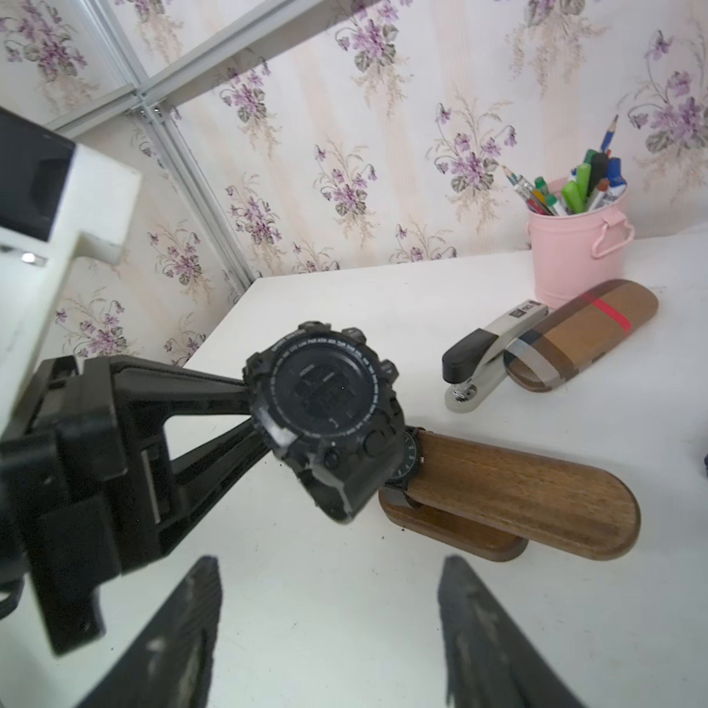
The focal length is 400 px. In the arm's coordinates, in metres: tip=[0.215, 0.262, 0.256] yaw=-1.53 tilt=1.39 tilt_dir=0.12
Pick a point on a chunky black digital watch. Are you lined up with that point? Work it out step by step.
Chunky black digital watch: pixel (323, 399)
Going straight down, the gripper lands: below the image
Gap right in the image ≈ 0.001 m
Gap up in the image ≈ 0.054 m
Image right, in the arm's axes = (cos(yaw), sin(yaw)) = (cos(-1.53), sin(-1.53)) = (0.041, -0.999)
Image up, in the arm's axes = (-sin(yaw), cos(yaw)) = (0.999, 0.041)
Move = gap right * image right + gap up * image up = 0.001 * (0.041, -0.999) + 0.054 * (0.999, 0.041) = (0.054, 0.001) m
New position = tip + move = (0.215, 0.262) + (0.054, 0.001) = (0.269, 0.263) m
Length of the move = sqrt(0.054^2 + 0.001^2) = 0.054 m
Lined up (within 0.02 m)? 0.054 >= 0.02, so no
